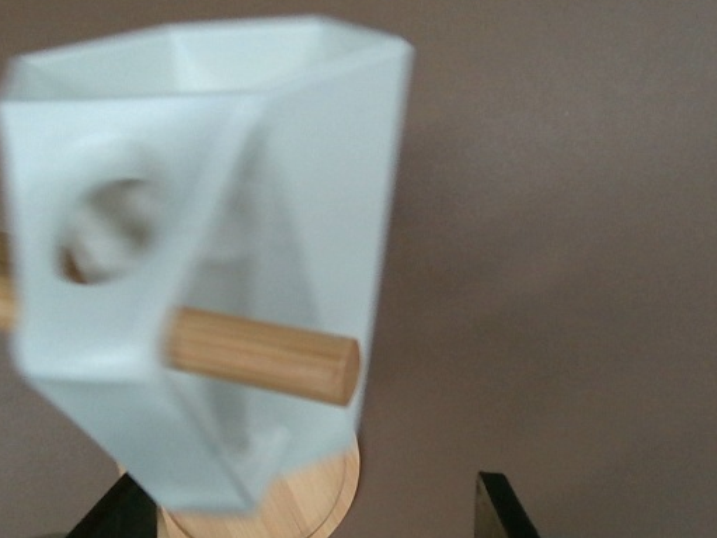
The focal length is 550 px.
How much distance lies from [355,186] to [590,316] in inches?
12.11

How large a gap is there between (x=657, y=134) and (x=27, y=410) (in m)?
0.461

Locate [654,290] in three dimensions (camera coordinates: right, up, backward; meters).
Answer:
(0.208, -0.015, -0.383)

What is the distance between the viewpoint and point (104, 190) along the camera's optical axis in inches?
3.71

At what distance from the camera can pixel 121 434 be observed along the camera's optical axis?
8.4cm

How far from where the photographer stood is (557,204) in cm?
37.8

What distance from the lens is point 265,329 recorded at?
0.075 m

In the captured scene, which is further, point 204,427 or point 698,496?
point 698,496

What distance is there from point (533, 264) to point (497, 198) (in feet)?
0.169

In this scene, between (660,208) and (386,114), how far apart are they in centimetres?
33.5

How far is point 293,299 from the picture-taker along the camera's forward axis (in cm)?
11.3

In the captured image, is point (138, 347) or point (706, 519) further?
point (706, 519)

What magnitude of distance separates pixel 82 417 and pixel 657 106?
0.423m

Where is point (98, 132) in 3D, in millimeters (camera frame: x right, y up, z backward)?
(-44, 23, -93)

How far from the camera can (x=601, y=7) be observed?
390mm

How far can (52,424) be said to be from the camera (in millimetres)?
333

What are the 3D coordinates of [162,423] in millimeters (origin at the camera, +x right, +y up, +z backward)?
(-30, -23, -81)

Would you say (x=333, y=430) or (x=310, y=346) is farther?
(x=333, y=430)

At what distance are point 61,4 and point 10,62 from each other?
48 millimetres

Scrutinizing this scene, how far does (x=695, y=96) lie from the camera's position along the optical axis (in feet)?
1.294

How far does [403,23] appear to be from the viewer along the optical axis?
1.224 feet

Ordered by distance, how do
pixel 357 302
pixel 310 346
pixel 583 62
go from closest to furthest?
1. pixel 310 346
2. pixel 357 302
3. pixel 583 62

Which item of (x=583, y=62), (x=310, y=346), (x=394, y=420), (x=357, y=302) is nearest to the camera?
(x=310, y=346)
